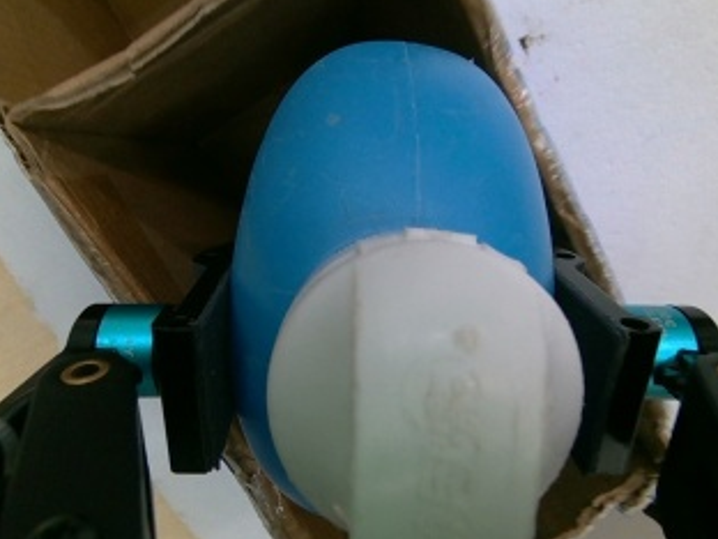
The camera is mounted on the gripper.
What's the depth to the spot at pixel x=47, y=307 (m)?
0.280 m
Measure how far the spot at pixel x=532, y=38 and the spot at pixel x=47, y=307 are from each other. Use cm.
30.6 cm
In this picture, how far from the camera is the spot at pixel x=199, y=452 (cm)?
7.6 cm
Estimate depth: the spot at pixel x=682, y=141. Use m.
0.275 m
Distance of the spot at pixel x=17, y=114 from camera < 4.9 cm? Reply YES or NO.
NO
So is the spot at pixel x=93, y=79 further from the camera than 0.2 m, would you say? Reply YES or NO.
NO
